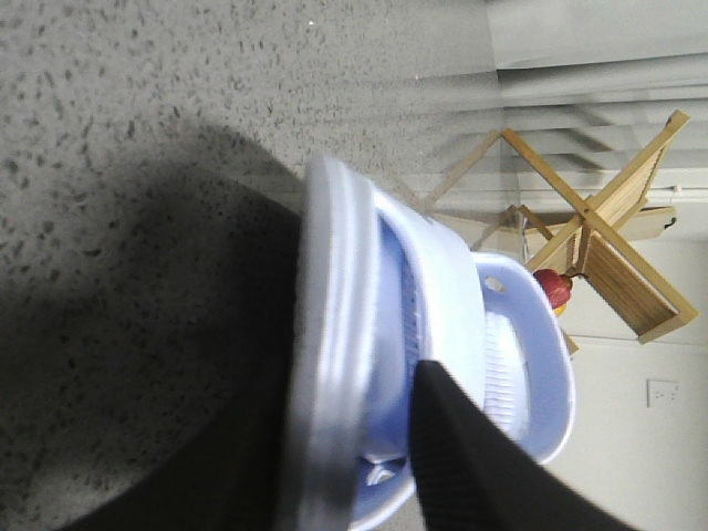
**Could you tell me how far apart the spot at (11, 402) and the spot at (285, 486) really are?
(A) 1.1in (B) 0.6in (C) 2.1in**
(C) 2.1in

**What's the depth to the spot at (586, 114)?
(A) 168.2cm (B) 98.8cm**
(B) 98.8cm

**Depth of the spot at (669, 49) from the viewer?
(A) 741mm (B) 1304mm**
(A) 741mm

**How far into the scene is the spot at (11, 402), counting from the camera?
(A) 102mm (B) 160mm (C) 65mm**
(A) 102mm

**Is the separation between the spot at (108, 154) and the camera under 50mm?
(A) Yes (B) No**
(B) No

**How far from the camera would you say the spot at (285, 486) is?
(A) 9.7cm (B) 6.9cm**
(A) 9.7cm

